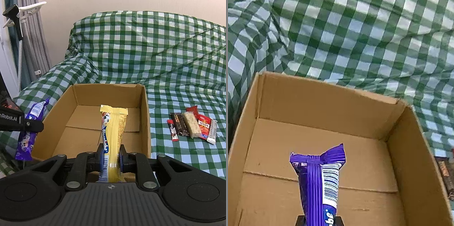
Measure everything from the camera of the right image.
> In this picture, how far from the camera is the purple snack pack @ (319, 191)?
14.0 centimeters
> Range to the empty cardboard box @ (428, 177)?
35.9 centimeters
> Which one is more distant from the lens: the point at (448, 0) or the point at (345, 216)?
The point at (448, 0)
